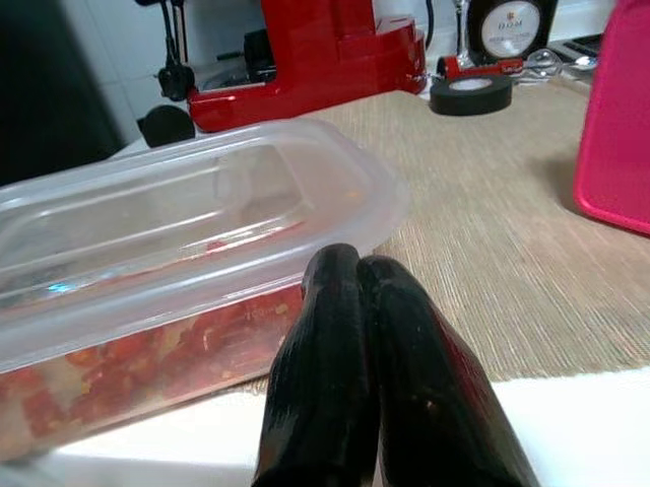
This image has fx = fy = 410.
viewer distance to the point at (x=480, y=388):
2.4 in.
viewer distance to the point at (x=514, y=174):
9.4 in.
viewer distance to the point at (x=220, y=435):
5.1 in.
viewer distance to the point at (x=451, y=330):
2.8 in.
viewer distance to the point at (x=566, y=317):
5.6 in.
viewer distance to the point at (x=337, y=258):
3.6 in.
